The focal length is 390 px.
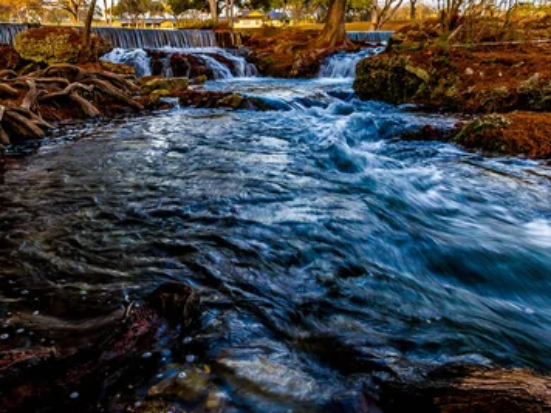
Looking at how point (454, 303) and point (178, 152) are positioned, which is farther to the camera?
point (178, 152)

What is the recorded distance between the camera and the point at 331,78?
16.4 m

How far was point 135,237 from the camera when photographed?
140 inches

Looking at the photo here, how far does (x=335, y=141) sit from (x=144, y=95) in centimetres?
642

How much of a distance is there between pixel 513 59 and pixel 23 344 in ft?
37.5

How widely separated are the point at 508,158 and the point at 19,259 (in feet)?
23.0

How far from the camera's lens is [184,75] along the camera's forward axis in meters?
15.9

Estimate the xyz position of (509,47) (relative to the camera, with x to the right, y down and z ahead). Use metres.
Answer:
(6.18, -4.28, 11.20)

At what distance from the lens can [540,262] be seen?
3.85 m

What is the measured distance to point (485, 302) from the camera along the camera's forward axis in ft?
10.6

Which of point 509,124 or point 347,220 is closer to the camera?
point 347,220

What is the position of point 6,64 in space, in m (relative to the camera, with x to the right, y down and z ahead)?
(-7.19, -3.80, 9.71)

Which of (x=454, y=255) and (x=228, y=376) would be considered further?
(x=454, y=255)

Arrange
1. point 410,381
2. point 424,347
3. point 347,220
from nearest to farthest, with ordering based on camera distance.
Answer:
1. point 410,381
2. point 424,347
3. point 347,220

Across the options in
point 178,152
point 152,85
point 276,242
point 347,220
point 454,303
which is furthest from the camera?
point 152,85

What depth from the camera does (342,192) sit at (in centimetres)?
535

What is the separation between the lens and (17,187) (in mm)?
4464

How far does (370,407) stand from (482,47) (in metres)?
12.1

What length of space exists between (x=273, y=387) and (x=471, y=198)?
422cm

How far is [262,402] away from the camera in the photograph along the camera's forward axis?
196 cm

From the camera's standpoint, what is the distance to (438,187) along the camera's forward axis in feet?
18.6

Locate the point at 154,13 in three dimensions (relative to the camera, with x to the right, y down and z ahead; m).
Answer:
(-19.39, -30.54, 59.73)

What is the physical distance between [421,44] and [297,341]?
12.9 metres
